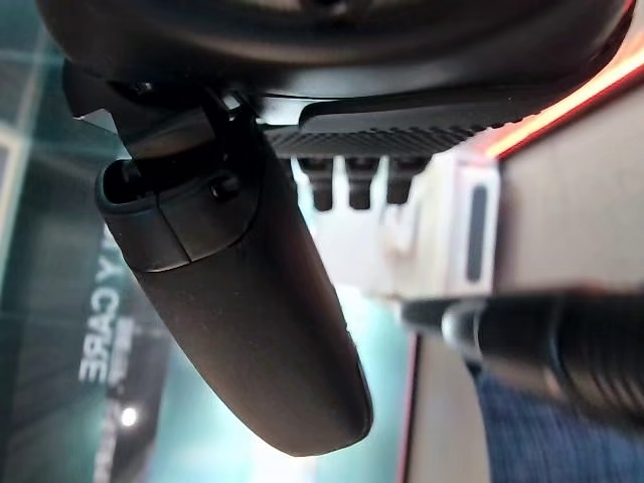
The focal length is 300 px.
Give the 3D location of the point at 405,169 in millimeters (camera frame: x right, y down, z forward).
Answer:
(35, -35, 127)

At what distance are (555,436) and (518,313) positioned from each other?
73 mm

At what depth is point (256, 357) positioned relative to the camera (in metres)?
0.067

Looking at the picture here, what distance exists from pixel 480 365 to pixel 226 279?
10.5 cm

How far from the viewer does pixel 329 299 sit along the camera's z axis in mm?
70

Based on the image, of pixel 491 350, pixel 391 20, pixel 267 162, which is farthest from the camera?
pixel 491 350

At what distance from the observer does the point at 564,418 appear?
0.126 metres

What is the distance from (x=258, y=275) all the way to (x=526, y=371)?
0.086 metres

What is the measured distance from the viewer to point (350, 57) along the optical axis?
47 mm

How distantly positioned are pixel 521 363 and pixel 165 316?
3.91 inches

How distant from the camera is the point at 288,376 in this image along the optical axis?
2.75 inches

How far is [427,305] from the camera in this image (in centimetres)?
41.8

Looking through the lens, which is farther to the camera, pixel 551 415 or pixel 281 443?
pixel 551 415

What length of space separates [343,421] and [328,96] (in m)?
0.074

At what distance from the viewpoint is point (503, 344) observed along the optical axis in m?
0.100

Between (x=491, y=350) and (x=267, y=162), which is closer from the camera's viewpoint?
(x=267, y=162)

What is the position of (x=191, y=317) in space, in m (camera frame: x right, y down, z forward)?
(-0.027, 0.014, 0.063)

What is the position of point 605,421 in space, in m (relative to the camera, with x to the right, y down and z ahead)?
(0.068, 0.041, 0.071)

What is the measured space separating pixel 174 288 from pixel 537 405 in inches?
5.44

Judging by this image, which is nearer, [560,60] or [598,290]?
[560,60]

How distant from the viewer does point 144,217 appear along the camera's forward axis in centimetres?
5.6

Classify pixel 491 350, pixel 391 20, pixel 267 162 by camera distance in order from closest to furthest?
1. pixel 391 20
2. pixel 267 162
3. pixel 491 350

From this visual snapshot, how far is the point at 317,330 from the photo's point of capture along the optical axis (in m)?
0.067
